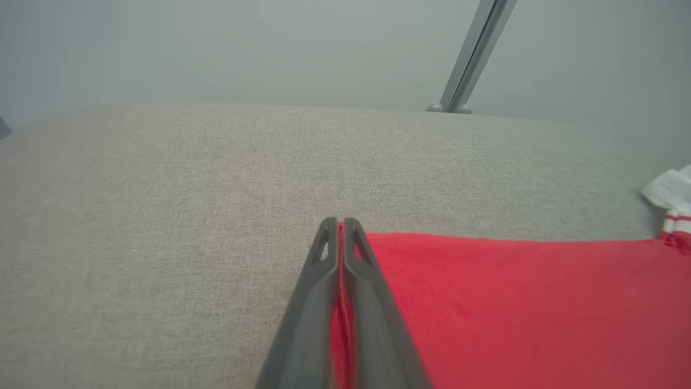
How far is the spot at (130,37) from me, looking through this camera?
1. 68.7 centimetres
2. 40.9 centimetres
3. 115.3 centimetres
2
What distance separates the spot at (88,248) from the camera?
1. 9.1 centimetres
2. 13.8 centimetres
2
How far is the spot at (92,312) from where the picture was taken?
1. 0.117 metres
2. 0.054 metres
1
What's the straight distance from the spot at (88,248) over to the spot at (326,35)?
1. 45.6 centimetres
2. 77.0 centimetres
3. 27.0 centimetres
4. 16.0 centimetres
1
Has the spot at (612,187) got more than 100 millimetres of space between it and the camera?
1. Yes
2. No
1
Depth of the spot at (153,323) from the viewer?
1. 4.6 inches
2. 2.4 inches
1
